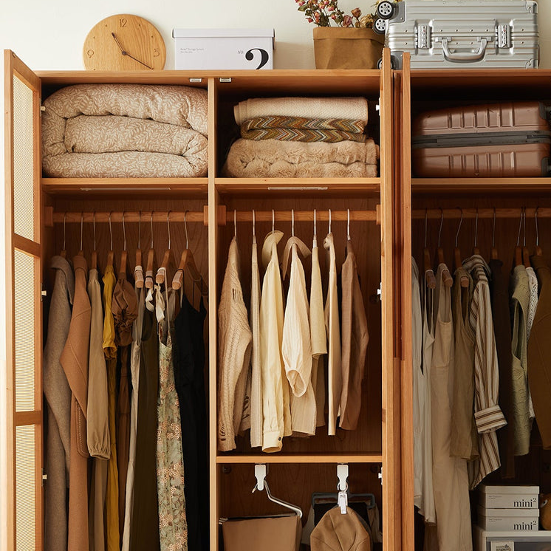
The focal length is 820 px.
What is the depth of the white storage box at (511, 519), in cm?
307.2
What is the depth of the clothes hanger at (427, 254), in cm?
314.6
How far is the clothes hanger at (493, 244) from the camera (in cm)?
320.3
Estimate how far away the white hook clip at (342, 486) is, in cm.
305.7
